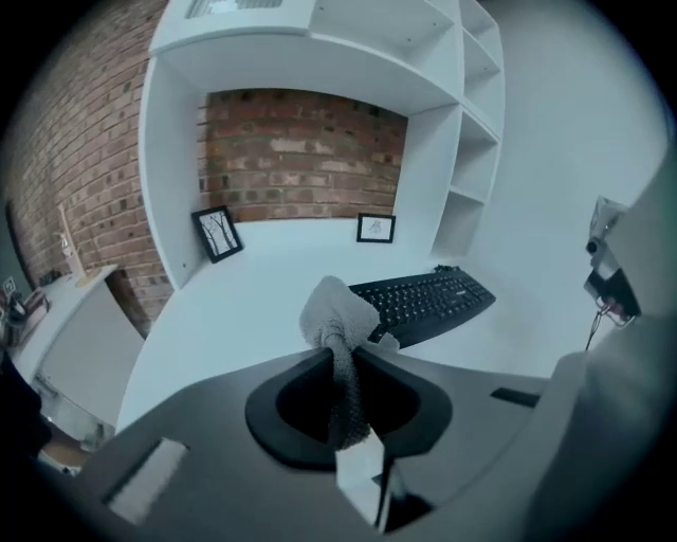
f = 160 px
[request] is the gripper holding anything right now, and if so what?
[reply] Yes, it's holding a bunched-up grey cloth.
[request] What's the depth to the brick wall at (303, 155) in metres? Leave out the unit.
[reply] 0.485
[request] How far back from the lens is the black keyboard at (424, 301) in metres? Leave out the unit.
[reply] 0.305
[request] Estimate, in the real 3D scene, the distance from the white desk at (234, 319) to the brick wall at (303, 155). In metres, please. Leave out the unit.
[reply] 0.547
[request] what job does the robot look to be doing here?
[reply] Wiping down the desk
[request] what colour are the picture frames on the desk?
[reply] The picture frames are black.
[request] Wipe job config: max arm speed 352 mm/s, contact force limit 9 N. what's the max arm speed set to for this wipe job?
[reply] 352 mm/s
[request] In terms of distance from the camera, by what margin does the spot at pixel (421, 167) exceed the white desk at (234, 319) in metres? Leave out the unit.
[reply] 0.200
